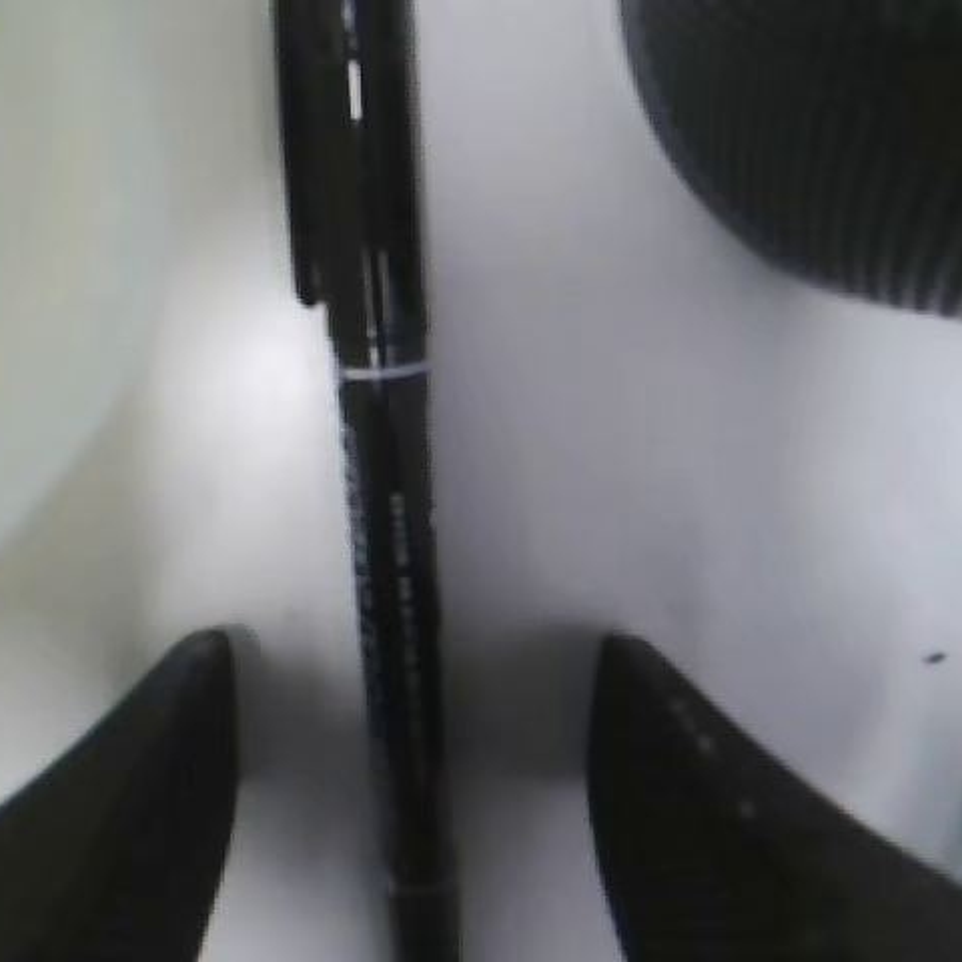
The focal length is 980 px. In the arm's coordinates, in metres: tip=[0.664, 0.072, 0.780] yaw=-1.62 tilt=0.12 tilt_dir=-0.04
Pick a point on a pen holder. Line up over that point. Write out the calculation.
Pen holder: pixel (850, 143)
Going straight down, the gripper lands at: (412, 733)
Offset right in the image ≈ 0.033 m
Offset up in the image ≈ 0.068 m
Image right, in the arm's axes = (cos(yaw), sin(yaw)) = (cos(-1.62), sin(-1.62)) = (-0.049, -0.999)
Image up, in the arm's axes = (-sin(yaw), cos(yaw)) = (0.999, -0.049)
Move = offset right · image right + offset up · image up = 0.033 · (-0.049, -0.999) + 0.068 · (0.999, -0.049) = (0.066, -0.036) m
Goal = tip + move = (0.664, 0.072) + (0.066, -0.036) = (0.730, 0.036) m
Length of the move = √(0.066² + (-0.036)²) = 0.075 m
Lined up already (within 0.02 m)? 0.075 ≥ 0.02, so no
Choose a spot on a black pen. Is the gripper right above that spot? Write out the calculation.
Black pen: pixel (383, 502)
Going straight down, the gripper lands at: (412, 733)
Offset right in the image ≈ -0.003 m
Offset up in the image ≈ 0.030 m
Image right, in the arm's axes = (cos(yaw), sin(yaw)) = (cos(-1.62), sin(-1.62)) = (-0.049, -0.999)
Image up, in the arm's axes = (-sin(yaw), cos(yaw)) = (0.999, -0.049)
Move = offset right · image right + offset up · image up = -0.003 · (-0.049, -0.999) + 0.030 · (0.999, -0.049) = (0.030, 0.002) m
Goal = tip + move = (0.664, 0.072) + (0.030, 0.002) = (0.694, 0.074) m
Length of the move = √(0.030² + 0.002²) = 0.030 m
Lined up (within 0.02 m)? 0.030 ≥ 0.02, so no
